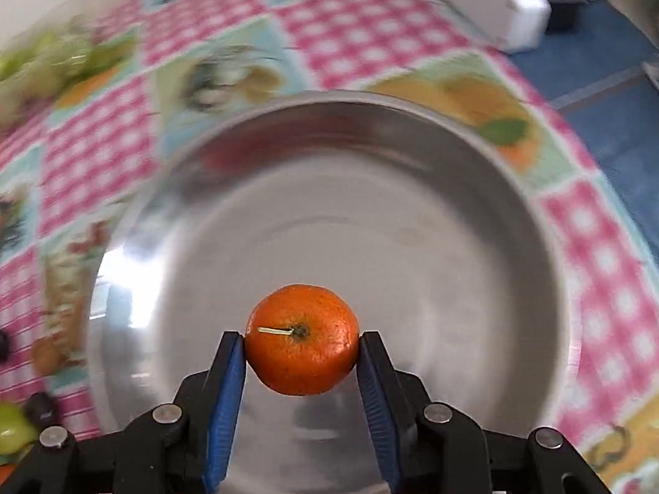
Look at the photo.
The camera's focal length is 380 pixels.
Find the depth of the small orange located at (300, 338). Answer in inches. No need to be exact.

4 in.

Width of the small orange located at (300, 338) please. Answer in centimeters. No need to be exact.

4 cm.

